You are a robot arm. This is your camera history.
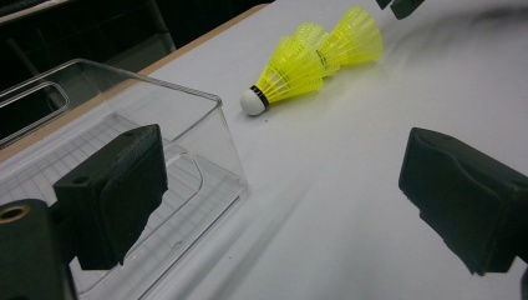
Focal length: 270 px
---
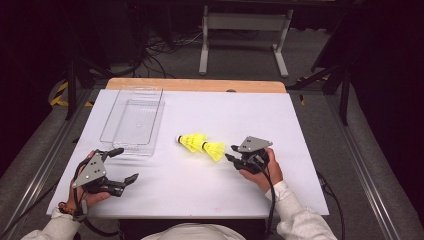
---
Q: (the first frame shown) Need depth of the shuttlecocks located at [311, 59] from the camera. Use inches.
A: The shuttlecocks located at [311, 59] are at a depth of 10.9 inches.
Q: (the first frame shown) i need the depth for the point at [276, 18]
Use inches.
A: From the lens, the point at [276, 18] is about 20.9 inches away.
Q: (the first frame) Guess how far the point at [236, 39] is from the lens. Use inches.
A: The distance between the lens and the point at [236, 39] is 19.3 inches.
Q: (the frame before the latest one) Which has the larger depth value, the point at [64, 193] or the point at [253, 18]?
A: As for the point at [64, 193] and the point at [253, 18], the farther away is the point at [253, 18].
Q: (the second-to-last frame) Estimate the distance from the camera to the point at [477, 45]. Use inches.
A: In camera coordinates, the point at [477, 45] has a depth of 11.8 inches.
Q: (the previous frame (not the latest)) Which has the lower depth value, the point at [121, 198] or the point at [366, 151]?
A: Measured from the camera, the closer of the point at [121, 198] and the point at [366, 151] is the point at [121, 198].
